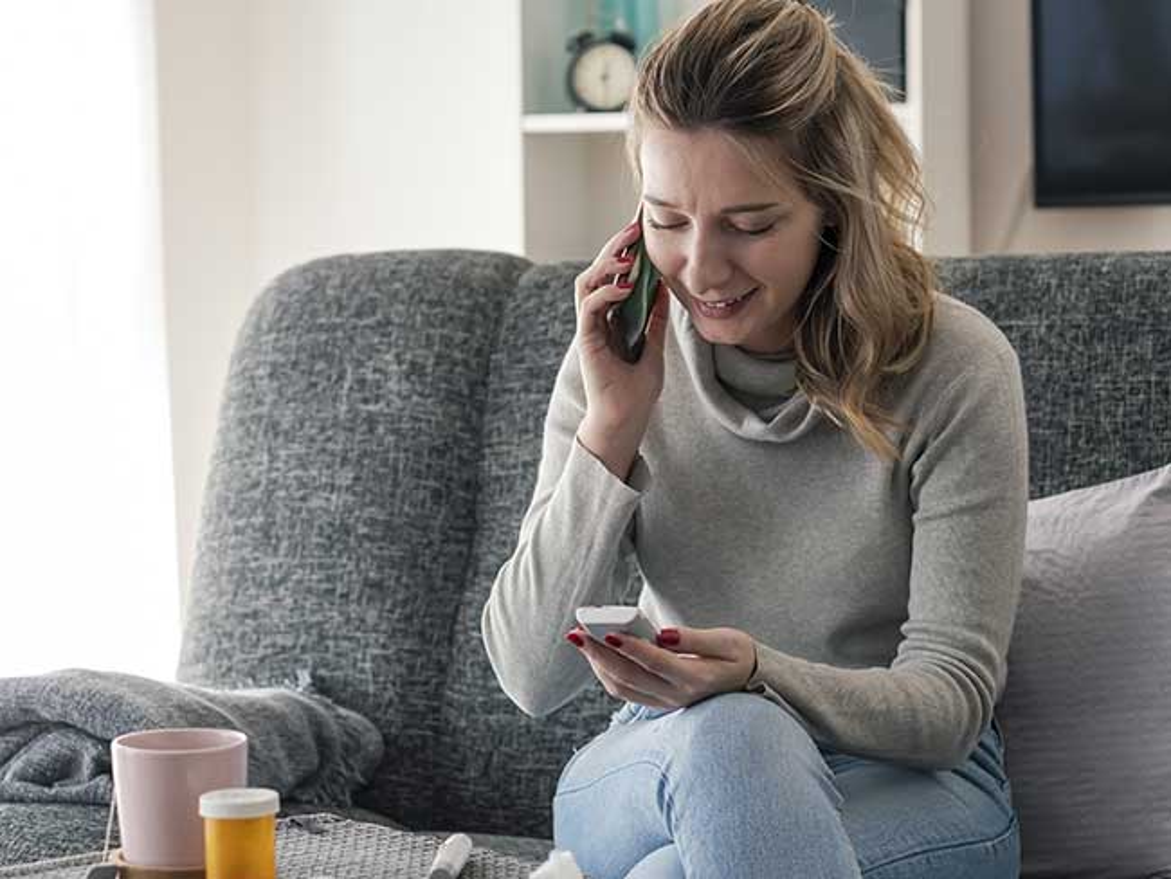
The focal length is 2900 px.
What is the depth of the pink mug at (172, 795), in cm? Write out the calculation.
Edge pixels: (181, 727), (181, 870)
Physical size ≈ 8.2 cm
Size in the image = 870 - 727 = 143 px
Depth = focal length · physical size / size in the image = 2900 · 8.2 / 143 = 166.3 cm
